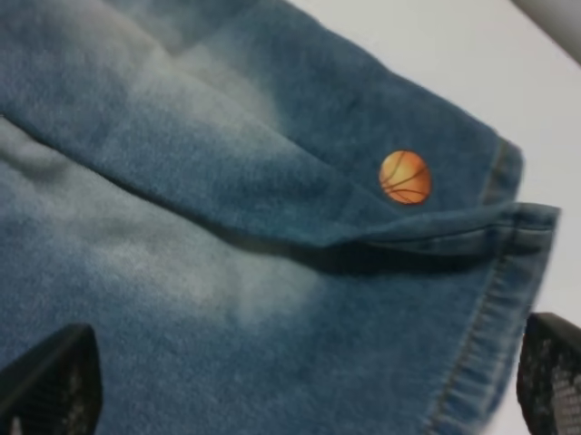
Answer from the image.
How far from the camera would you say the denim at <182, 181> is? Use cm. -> Around 23.4 cm.
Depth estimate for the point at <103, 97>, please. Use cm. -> It's about 23.0 cm away.
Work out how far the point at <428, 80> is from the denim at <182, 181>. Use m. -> That's roughly 0.150 m.
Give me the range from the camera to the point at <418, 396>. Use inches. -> 9.6 in.
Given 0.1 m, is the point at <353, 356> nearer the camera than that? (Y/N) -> N
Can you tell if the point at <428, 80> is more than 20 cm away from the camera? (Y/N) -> Y
